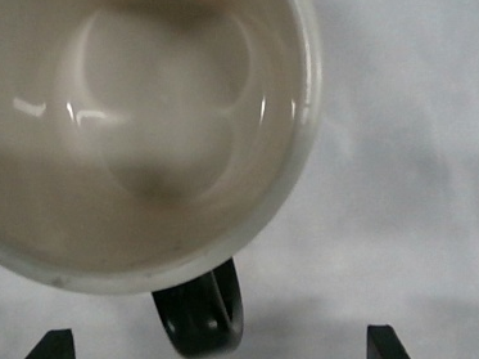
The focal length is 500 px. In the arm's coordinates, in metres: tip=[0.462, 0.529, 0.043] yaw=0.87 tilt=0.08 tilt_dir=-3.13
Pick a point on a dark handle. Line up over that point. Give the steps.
Dark handle: pixel (200, 313)
Where the gripper would land: (229, 305)
Error right in the picture ≈ -0.002 m
Error up in the picture ≈ 0.022 m
Picture right, in the arm's axes = (cos(yaw), sin(yaw)) = (cos(0.87), sin(0.87)) = (0.645, 0.764)
Picture up, in the arm's axes = (-sin(yaw), cos(yaw)) = (-0.764, 0.645)
Move = error right × picture right + error up × picture up = -0.002 × (0.645, 0.764) + 0.022 × (-0.764, 0.645) = (-0.018, 0.013) m
New position = tip + move = (0.462, 0.529) + (-0.018, 0.013) = (0.444, 0.542) m
Distance to move = √((-0.018)² + 0.013²) = 0.022 m
Lined up already (within 0.02 m)? 0.022 ≥ 0.02, so no
